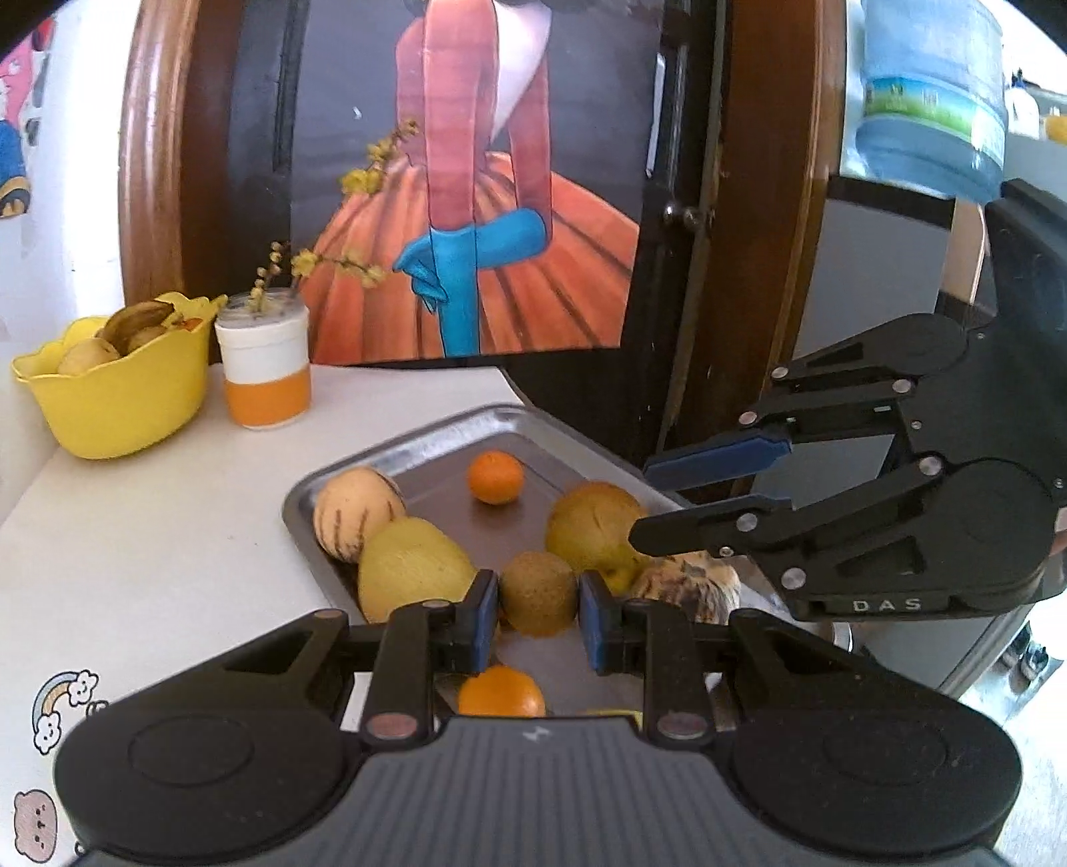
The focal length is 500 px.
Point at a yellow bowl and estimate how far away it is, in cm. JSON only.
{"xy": [113, 411], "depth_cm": 26.4}
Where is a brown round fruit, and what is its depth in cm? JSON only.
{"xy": [539, 588], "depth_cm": 14.7}
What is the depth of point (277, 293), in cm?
34.4
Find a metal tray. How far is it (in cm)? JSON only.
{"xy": [427, 461], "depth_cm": 33.8}
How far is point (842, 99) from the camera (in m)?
0.503
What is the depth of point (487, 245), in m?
0.720
